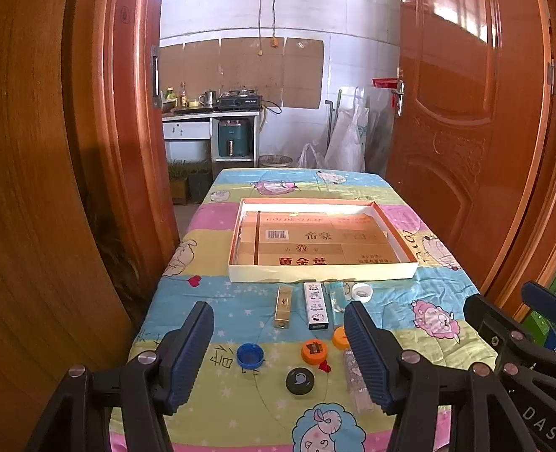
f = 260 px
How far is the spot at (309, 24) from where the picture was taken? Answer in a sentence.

It's 173.3 cm away.

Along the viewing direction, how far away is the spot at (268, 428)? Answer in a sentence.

It's 19.2 cm away.

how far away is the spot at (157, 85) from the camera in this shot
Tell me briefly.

About 32.7 cm.

